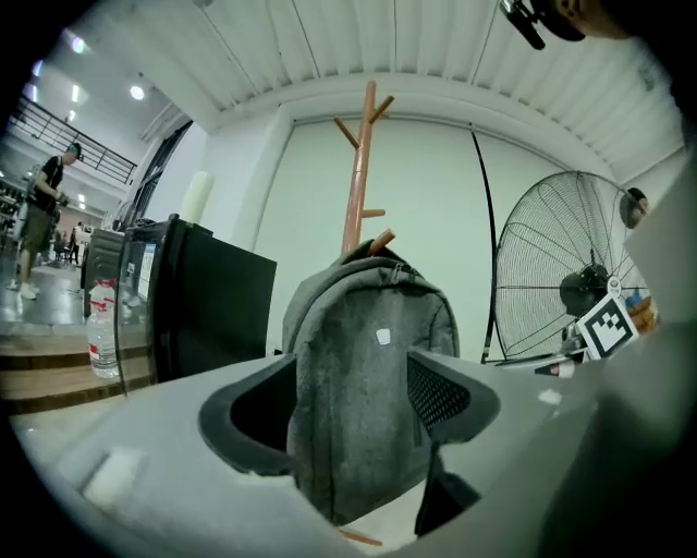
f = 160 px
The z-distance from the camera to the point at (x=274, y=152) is 1165 mm.
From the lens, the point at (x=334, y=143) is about 1197 mm away.
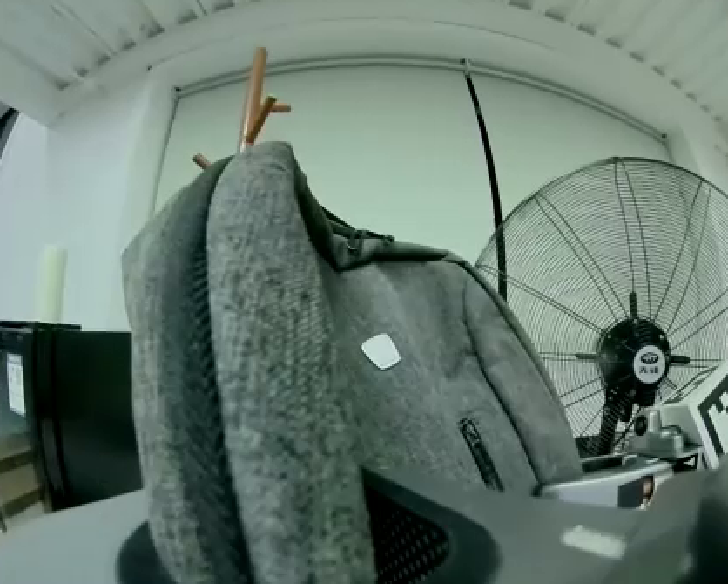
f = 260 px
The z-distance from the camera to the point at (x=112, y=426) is 335 mm.
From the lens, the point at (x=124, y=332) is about 418 mm away.
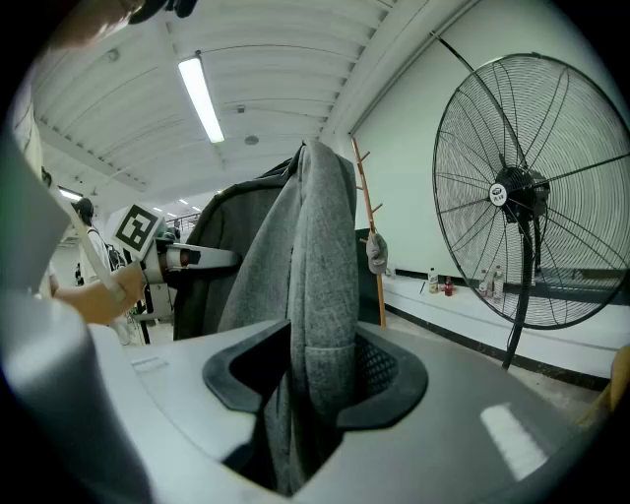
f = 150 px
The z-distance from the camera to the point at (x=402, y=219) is 1510 mm.
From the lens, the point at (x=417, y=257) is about 1391 mm away.
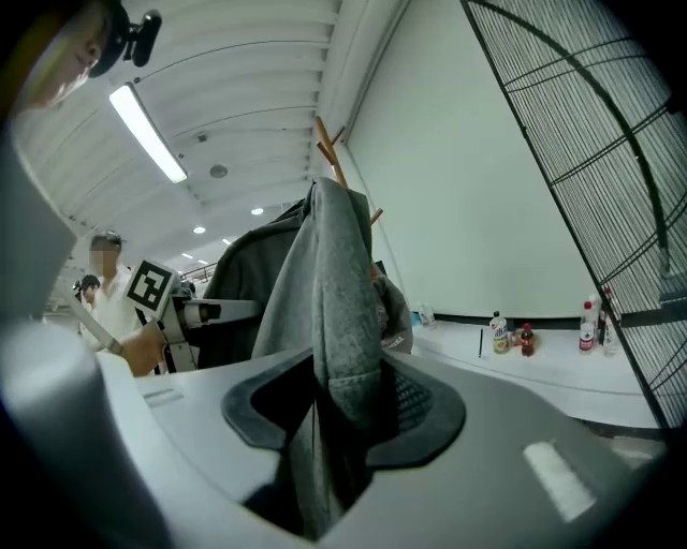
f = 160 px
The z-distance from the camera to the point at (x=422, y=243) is 1170 mm.
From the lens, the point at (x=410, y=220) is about 1208 mm away.
